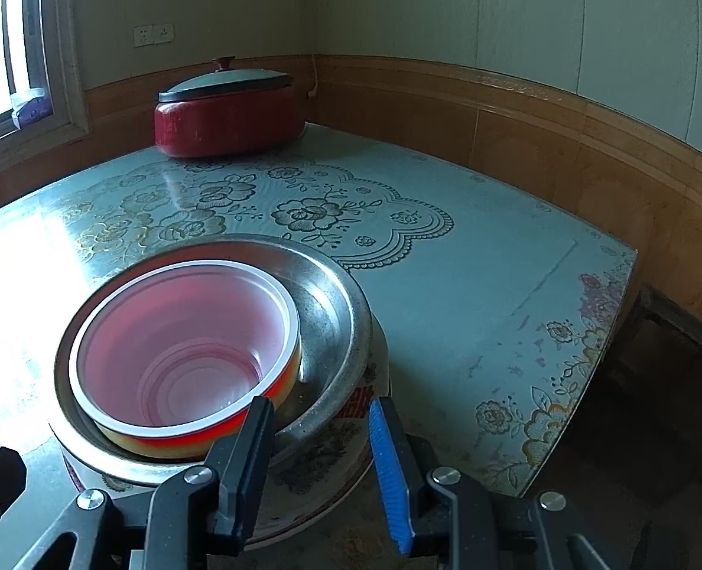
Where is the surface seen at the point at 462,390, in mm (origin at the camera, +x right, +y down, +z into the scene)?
(78, 71, 235)

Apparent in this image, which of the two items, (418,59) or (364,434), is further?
(418,59)

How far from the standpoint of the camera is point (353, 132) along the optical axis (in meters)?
1.69

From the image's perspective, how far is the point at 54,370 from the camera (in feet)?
0.45

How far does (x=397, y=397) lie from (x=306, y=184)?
377 mm

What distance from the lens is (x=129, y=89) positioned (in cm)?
107.9

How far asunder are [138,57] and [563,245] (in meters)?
1.51

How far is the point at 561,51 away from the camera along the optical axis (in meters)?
0.86

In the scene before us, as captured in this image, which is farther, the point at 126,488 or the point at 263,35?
the point at 263,35

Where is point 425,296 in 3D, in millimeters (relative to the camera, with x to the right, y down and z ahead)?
(65, 10, 314)

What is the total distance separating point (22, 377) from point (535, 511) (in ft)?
1.13

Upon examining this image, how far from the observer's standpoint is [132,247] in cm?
36.9

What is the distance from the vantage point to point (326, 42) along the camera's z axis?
1.51 meters

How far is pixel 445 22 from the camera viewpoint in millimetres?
1089

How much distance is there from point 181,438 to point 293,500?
2.13 inches

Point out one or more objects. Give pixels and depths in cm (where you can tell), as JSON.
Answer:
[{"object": "dark wooden stool", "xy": [684, 370]}, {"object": "grey lid", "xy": [226, 81], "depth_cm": 56.8}, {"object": "steel basin", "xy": [335, 323], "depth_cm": 18.8}, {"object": "floral ceramic bowl", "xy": [324, 459], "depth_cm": 15.0}]

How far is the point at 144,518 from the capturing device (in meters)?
0.06

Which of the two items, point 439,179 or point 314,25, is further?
point 314,25
